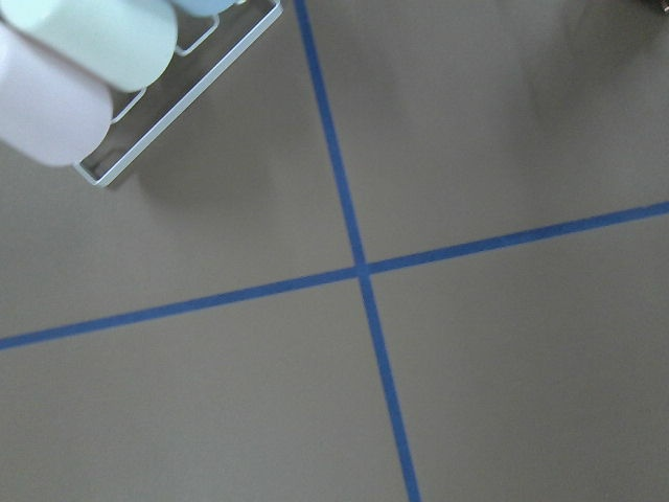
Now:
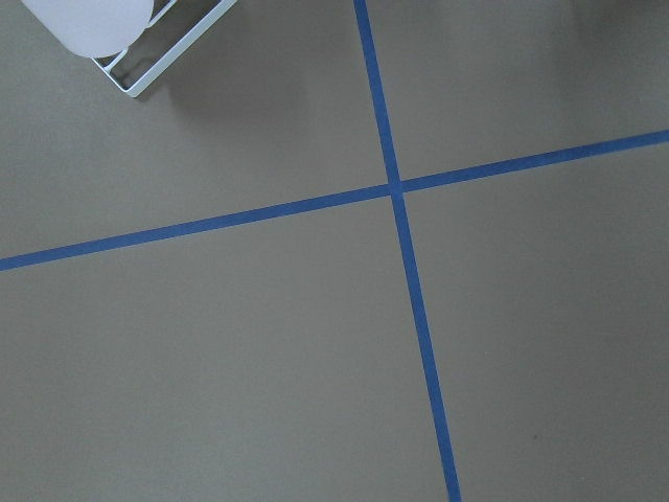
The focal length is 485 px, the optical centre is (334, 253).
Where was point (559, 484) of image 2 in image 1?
out of view
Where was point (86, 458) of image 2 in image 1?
[83, 483]
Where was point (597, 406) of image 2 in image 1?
[598, 437]
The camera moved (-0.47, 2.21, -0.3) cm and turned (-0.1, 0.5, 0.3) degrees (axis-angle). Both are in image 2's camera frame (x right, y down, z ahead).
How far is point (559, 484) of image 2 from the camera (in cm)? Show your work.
Match in image 1: out of view, so can't triangulate
Depth ≈ 39.9 cm
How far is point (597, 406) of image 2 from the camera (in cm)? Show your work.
Match in image 1: (598, 437)
Lens distortion: small
Corrected for the turn = (598, 437) rotated by (0.1, -0.5, -0.3) degrees = (593, 434)
Shift in y = 434 − 406 = 28 px
Pixels from centre = 434 − 253 = 181 px
Depth = (focal length × move down − pixels from centre × move ahead) / shift = (485 × 2.21 − 181 × (-0.3)) / 28 = (1071.85 − (-54.3)) / 28 = 1126.15 / 28 = 40.2 cm
